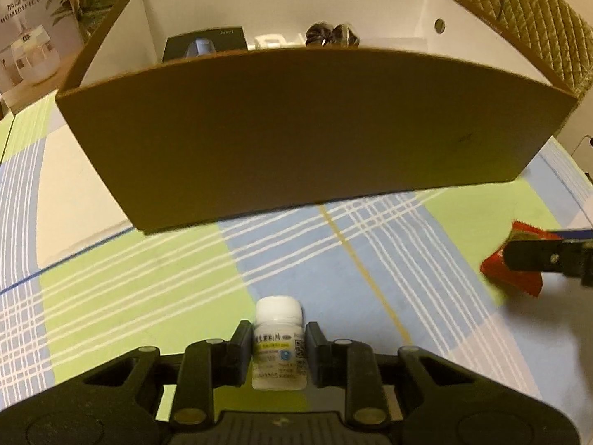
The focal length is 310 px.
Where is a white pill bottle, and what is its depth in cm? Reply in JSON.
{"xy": [278, 346], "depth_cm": 13.8}
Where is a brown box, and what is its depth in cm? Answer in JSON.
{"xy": [303, 131], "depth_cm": 14.6}
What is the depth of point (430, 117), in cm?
14.8
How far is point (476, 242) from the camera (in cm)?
20.4
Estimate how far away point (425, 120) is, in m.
0.149
